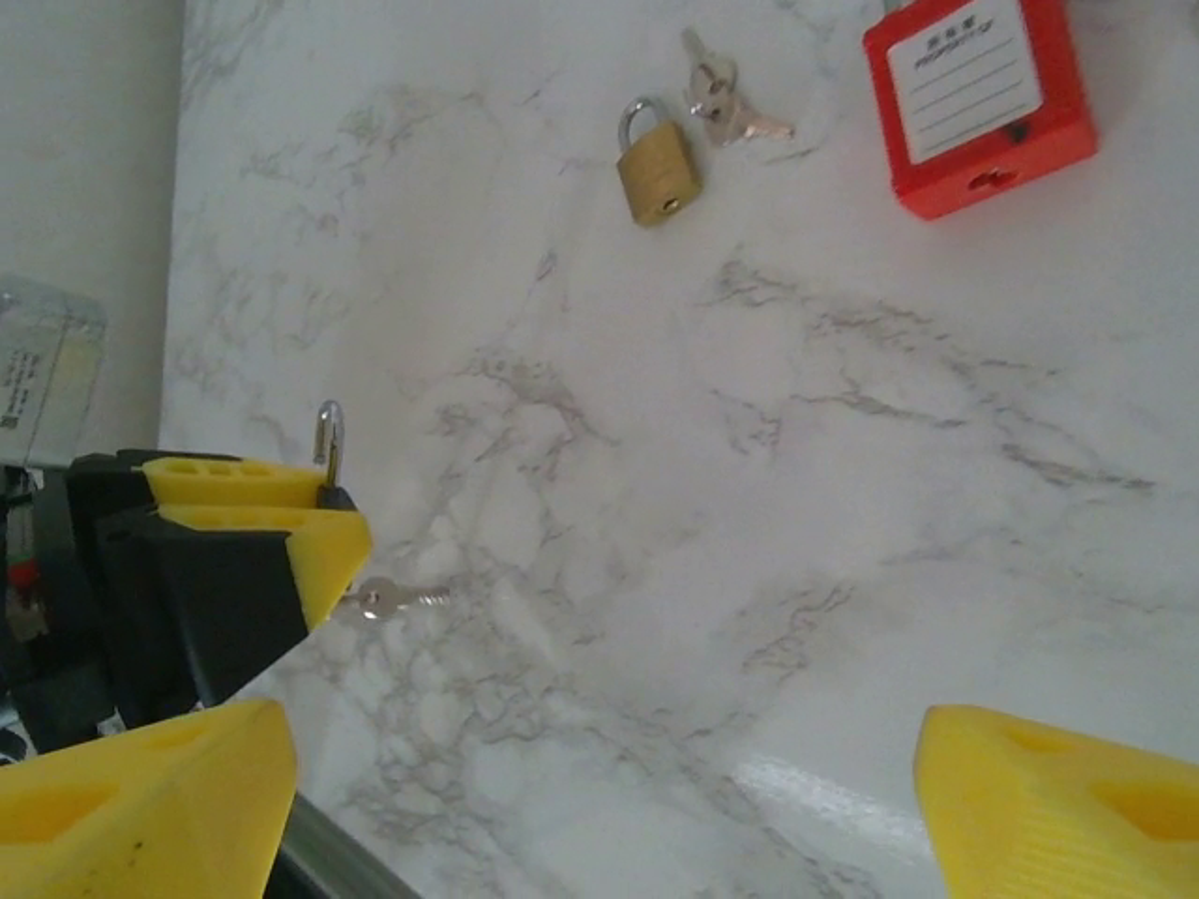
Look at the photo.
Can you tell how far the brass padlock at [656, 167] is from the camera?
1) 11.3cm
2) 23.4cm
2

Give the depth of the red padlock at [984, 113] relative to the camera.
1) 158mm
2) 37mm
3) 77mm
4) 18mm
1

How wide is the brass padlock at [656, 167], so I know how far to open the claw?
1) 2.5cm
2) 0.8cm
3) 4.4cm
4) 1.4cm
1

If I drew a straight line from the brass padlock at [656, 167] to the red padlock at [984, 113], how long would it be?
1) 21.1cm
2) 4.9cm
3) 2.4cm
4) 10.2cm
4

